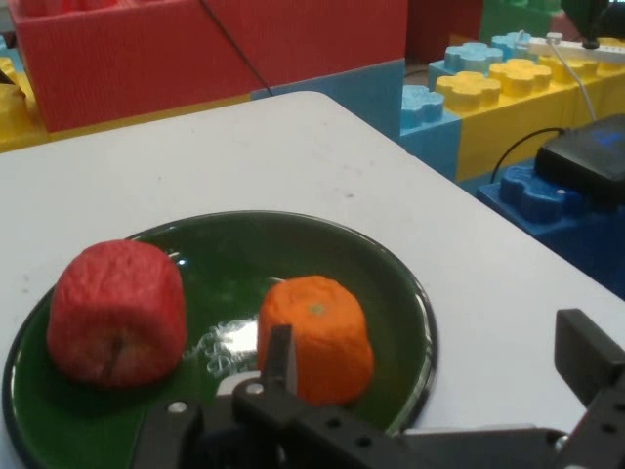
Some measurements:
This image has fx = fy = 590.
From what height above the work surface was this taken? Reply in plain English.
The camera is 25.8 cm above the work surface.
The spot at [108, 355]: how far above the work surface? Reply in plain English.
Relative to the work surface, the height of the spot at [108, 355] is 3.1 cm.
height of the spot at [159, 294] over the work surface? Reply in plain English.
Relative to the work surface, the height of the spot at [159, 294] is 5.8 cm.
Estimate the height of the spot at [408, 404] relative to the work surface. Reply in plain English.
Measured up from the work surface, the spot at [408, 404] is at 3.3 cm.
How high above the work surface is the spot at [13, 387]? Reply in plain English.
Measured up from the work surface, the spot at [13, 387] is at 3.3 cm.
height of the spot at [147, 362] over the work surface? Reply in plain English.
Relative to the work surface, the height of the spot at [147, 362] is 2.2 cm.
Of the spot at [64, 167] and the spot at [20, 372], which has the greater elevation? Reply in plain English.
Of the spot at [64, 167] and the spot at [20, 372], the spot at [20, 372] is higher.
